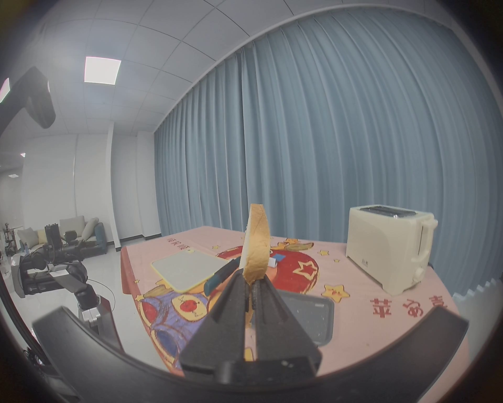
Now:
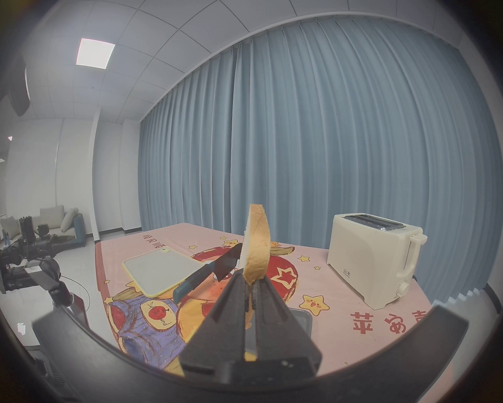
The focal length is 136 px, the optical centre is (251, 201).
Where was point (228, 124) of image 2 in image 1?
[240, 128]
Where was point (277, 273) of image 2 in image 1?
[298, 266]
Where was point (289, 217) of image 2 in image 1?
[306, 215]
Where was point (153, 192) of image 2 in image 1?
[172, 199]
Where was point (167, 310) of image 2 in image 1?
[197, 303]
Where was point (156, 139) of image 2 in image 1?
[170, 148]
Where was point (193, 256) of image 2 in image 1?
[218, 255]
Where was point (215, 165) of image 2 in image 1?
[231, 169]
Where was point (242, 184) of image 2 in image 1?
[258, 185]
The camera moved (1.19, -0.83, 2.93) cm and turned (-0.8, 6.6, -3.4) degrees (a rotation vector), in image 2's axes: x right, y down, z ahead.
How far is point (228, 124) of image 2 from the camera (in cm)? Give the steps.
Match in image 1: (240, 128)
Lens distortion: too large to triangulate
Depth by eye ≈ 115.2 cm
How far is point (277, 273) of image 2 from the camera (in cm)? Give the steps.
Match in image 1: (298, 266)
Lens distortion: too large to triangulate
Depth by eye ≈ 34.2 cm
